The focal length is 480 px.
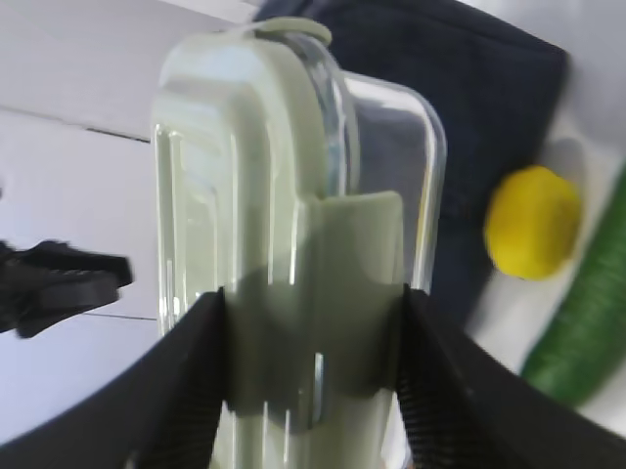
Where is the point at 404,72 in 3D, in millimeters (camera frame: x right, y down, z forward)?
(55, -89, 296)

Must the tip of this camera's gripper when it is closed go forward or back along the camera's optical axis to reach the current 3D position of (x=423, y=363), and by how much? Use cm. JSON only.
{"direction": "back", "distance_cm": 3.0}

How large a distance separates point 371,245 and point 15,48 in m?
1.010

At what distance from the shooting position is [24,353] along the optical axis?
3.606ft

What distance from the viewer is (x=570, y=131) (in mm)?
306

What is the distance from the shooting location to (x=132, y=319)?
113.4cm

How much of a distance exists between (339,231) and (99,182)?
1009mm

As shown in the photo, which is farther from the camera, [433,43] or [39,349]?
[39,349]

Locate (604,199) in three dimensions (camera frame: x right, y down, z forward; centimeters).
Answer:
(16.7, -1.0, 27.8)

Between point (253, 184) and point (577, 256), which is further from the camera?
point (577, 256)

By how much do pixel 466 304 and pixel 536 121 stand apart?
13.5 cm

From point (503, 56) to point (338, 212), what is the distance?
0.263 m

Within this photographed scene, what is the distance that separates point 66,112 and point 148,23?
234 millimetres

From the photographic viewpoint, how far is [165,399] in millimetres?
71

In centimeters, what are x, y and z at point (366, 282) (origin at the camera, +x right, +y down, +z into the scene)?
(1.0, 1.3, 9.7)

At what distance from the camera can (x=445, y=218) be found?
326 mm

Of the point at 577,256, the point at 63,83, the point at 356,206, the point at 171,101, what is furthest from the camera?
the point at 63,83

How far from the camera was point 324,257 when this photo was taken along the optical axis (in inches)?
3.64

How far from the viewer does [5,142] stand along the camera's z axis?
927 millimetres

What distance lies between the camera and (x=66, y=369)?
44.90 inches

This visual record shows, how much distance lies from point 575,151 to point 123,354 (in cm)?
112.5

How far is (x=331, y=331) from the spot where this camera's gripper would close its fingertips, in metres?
0.025

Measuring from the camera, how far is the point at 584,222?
28.6 cm

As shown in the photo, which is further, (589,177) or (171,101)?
(589,177)

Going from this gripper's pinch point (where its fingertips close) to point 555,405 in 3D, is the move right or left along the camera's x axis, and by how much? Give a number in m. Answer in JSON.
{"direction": "right", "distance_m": 0.036}

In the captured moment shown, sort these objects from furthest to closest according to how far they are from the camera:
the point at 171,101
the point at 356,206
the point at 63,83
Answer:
the point at 63,83 > the point at 171,101 > the point at 356,206

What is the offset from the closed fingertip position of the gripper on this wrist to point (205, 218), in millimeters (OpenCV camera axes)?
(-28, -25, 7)
